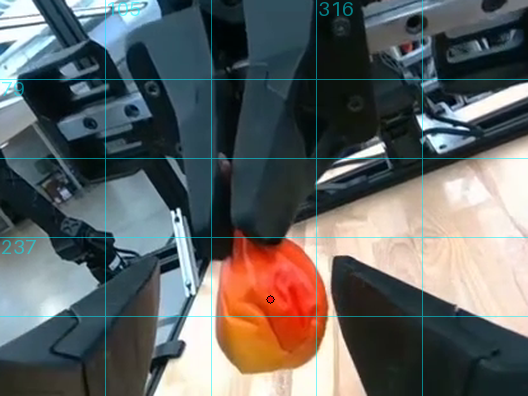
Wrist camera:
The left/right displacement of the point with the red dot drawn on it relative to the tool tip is 0.3 centimetres to the right.
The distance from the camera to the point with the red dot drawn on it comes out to 8.4 centimetres.
